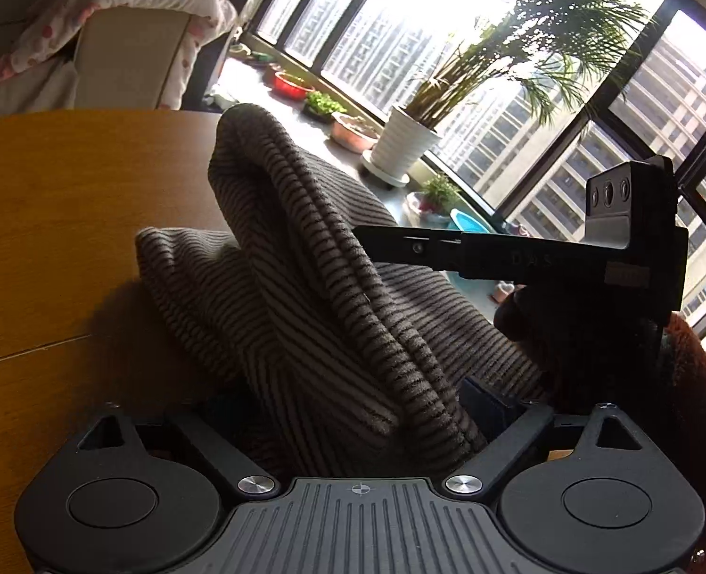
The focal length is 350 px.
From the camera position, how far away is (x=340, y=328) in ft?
0.40

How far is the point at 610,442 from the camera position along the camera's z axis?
70 mm

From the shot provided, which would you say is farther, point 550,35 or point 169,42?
point 550,35

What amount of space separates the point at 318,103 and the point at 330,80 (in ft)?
1.80

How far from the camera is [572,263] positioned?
0.472ft

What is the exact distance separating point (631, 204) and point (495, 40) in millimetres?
1918

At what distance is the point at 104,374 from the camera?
12.6cm

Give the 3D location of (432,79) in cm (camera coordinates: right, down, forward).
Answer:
(43.2, -114.5, 166.6)

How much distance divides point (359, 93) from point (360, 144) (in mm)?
779

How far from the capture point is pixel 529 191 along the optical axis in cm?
182.6

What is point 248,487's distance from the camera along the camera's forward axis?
60 millimetres

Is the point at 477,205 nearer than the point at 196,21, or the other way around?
the point at 196,21

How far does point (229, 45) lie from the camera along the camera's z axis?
4.338 feet

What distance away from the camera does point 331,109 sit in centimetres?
225.5

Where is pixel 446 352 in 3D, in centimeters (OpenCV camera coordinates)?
(3.8, 2.7, 13.9)

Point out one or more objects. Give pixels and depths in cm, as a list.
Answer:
- wooden table [76,198]: 17.6 cm

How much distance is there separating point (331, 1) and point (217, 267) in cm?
335.0

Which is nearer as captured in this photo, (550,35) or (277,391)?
(277,391)
